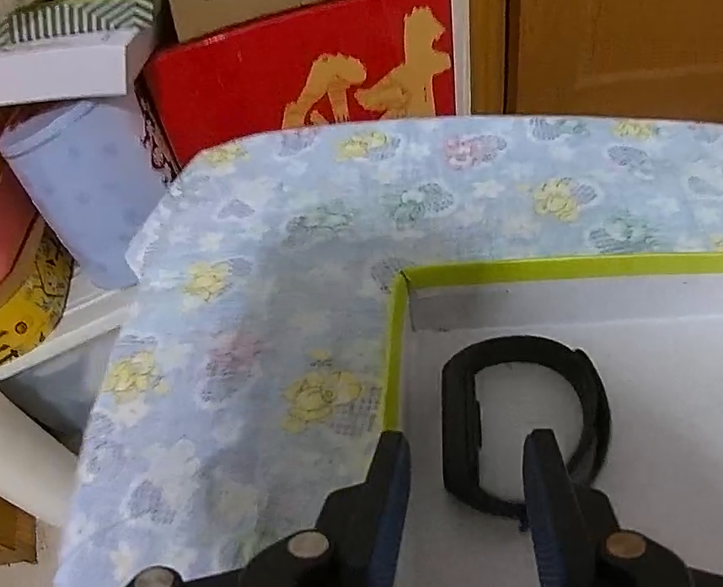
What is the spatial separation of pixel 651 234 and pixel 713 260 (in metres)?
0.054

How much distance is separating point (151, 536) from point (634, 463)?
0.172 m

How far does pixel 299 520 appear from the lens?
0.524ft

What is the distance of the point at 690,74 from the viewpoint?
0.876 m

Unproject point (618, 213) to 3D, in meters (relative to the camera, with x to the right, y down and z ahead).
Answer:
(0.121, -0.040, 0.224)

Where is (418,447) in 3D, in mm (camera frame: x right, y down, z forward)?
(18, 51, 167)

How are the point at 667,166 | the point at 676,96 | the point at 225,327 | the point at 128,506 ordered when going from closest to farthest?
1. the point at 128,506
2. the point at 225,327
3. the point at 667,166
4. the point at 676,96

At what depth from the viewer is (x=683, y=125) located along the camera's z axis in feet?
0.867

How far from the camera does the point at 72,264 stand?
2.347ft

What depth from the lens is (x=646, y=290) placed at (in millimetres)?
171

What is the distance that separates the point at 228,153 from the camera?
1.025 feet

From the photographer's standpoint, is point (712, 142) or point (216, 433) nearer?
point (216, 433)

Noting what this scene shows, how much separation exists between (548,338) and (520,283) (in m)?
0.022

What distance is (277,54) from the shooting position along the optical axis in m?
0.588

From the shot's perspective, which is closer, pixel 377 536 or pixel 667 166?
pixel 377 536

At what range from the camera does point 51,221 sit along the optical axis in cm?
57.7

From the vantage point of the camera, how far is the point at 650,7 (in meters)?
0.748

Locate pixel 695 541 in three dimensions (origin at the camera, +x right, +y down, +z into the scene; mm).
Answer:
(102, 80, 125)

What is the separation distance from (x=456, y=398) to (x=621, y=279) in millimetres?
75

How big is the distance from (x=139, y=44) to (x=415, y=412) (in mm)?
519

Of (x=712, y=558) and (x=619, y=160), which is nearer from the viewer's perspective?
(x=712, y=558)

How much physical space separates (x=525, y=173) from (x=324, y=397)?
0.153 meters

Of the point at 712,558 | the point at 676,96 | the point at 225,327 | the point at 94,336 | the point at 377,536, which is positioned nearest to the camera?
the point at 377,536
